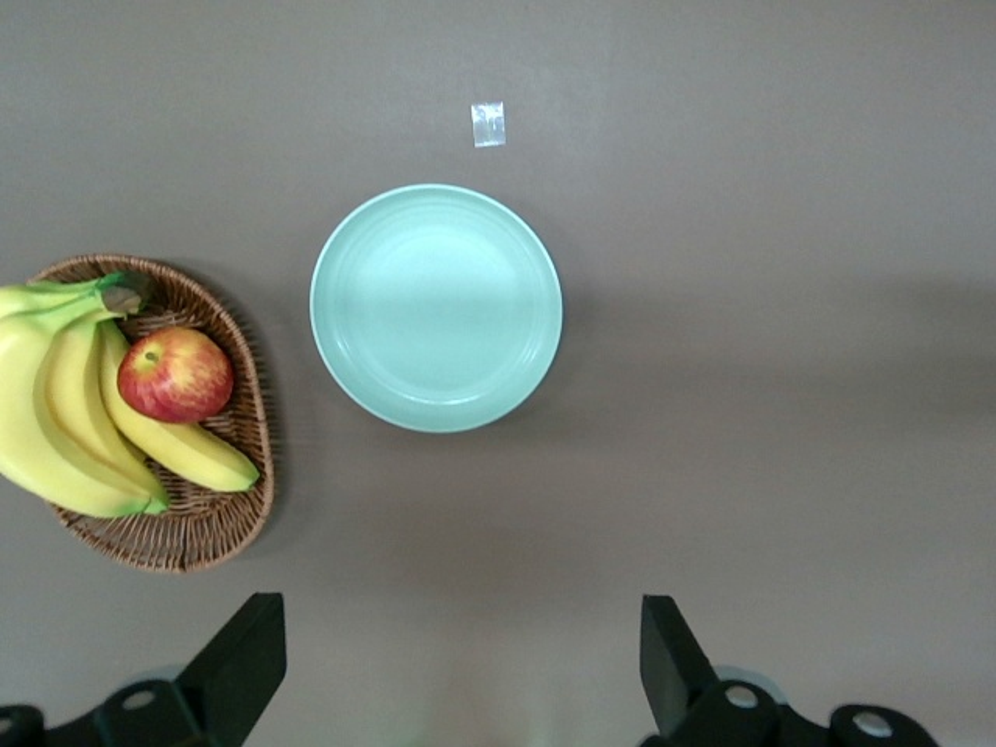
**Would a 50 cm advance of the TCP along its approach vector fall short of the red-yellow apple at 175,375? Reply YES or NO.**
NO

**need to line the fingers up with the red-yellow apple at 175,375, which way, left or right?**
left

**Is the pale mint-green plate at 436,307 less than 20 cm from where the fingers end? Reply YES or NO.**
NO

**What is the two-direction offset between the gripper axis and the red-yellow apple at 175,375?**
left: 22.7 cm, then up: 4.2 cm

